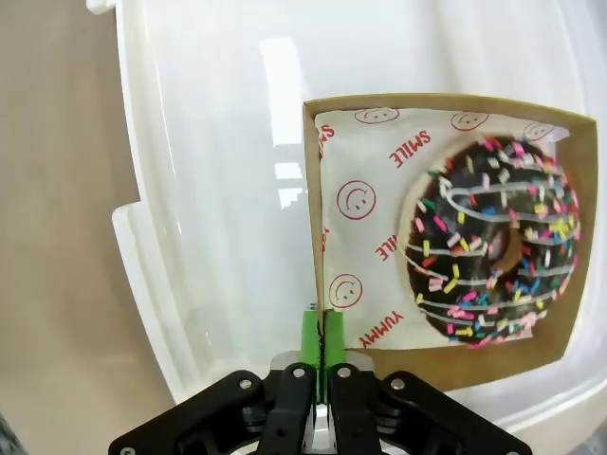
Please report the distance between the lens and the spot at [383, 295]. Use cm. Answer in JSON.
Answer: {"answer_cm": 15.8}
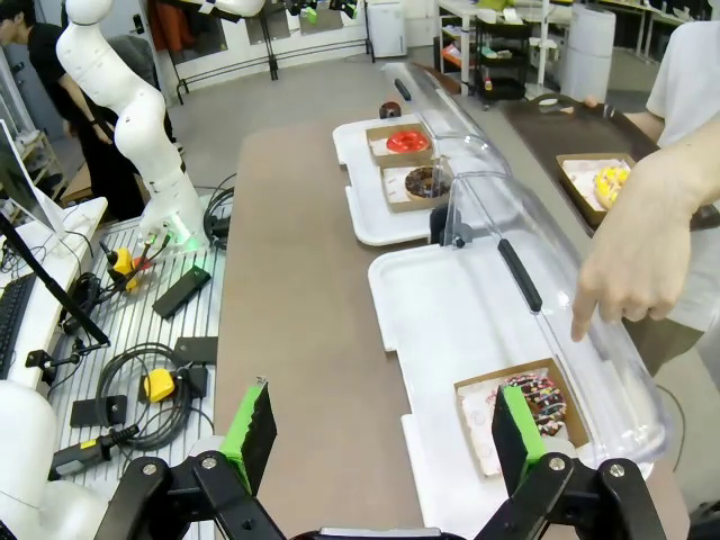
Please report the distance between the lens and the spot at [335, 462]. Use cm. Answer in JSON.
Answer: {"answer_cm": 47.7}
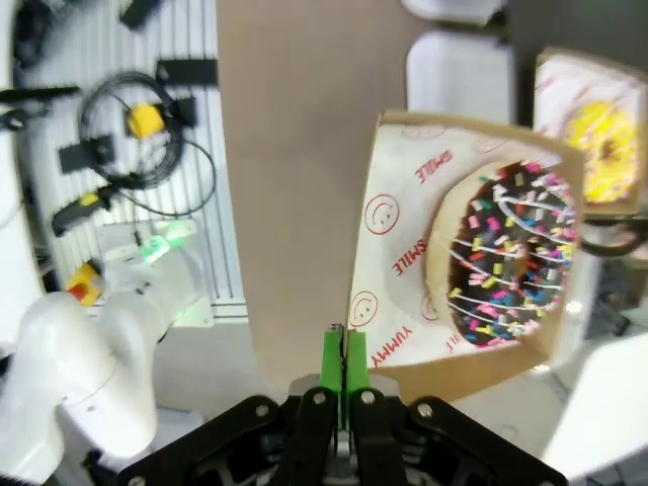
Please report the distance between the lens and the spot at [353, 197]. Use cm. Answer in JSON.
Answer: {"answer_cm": 52.3}
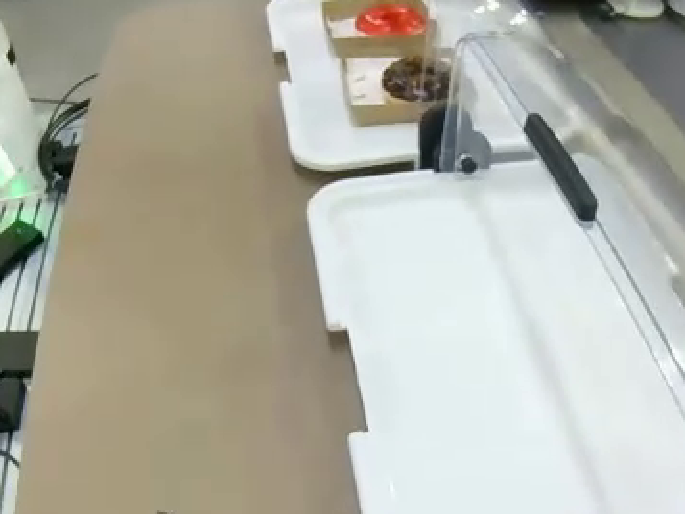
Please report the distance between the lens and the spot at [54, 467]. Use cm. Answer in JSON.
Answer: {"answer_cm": 48.1}
